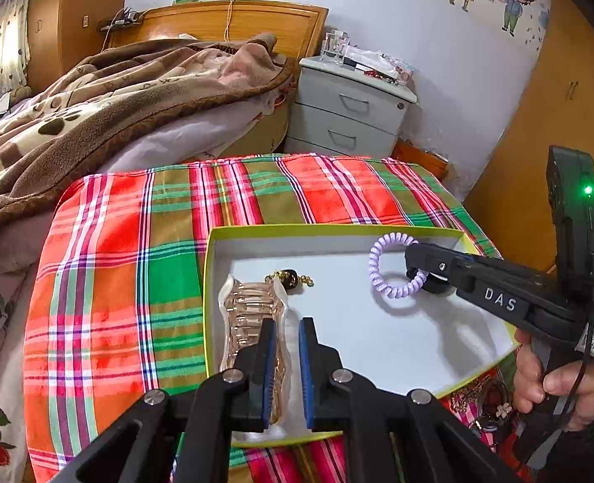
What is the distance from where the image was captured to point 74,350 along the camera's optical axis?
120 mm

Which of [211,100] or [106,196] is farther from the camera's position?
[211,100]

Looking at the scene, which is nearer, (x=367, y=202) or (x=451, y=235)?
(x=451, y=235)

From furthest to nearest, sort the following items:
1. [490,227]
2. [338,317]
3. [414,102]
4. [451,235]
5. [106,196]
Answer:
1. [490,227]
2. [414,102]
3. [451,235]
4. [106,196]
5. [338,317]

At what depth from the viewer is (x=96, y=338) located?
0.433 ft

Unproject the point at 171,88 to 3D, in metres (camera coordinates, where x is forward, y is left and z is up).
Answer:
(0.437, 0.264, 0.338)

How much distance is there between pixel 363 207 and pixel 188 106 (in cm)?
39.7

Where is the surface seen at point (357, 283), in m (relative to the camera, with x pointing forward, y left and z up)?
(0.216, -0.052, -0.036)

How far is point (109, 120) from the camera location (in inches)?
12.92

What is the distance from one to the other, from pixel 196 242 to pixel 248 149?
566 millimetres

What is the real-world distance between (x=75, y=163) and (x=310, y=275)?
15.58 inches

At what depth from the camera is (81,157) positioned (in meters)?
0.285

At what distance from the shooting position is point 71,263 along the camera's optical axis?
0.159 metres

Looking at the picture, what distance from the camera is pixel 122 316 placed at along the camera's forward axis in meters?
0.150

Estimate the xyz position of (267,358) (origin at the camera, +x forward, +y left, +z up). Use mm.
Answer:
(86, 11, -42)

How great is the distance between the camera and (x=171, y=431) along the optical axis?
5.7 centimetres

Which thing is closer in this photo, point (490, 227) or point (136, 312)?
point (136, 312)

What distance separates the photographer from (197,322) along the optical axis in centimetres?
16.6

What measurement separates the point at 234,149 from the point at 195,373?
1.967 ft

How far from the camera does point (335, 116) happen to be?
81.1 cm

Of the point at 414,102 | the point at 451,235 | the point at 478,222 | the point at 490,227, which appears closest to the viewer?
the point at 451,235

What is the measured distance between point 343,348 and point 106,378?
170 millimetres

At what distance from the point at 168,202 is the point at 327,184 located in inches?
6.98
